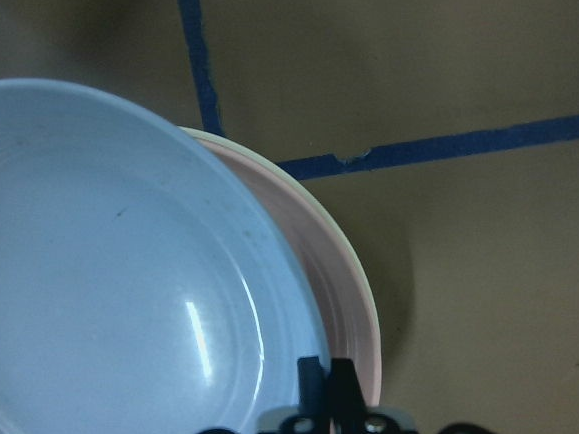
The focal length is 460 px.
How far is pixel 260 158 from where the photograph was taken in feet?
0.619

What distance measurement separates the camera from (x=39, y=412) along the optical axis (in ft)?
0.741

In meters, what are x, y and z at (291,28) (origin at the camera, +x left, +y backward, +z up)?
(-0.001, -0.201, 0.082)

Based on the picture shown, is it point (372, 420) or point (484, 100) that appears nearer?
point (372, 420)

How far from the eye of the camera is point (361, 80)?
0.201 meters

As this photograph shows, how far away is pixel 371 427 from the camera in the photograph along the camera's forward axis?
0.369 feet

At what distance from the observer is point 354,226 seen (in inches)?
8.50

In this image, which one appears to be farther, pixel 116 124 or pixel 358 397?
pixel 116 124

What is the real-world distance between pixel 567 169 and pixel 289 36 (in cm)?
13.1

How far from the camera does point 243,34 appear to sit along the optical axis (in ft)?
0.675

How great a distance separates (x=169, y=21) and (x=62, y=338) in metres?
0.156

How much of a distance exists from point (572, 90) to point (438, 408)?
159mm

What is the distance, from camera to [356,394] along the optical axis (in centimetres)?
13.2

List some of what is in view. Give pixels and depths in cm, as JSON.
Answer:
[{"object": "pink plate", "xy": [329, 270], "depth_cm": 20.4}]

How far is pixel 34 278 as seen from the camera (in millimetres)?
213

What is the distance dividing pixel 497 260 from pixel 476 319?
0.030 meters

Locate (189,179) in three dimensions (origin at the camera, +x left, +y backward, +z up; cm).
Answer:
(4.4, -20.6, 1.7)
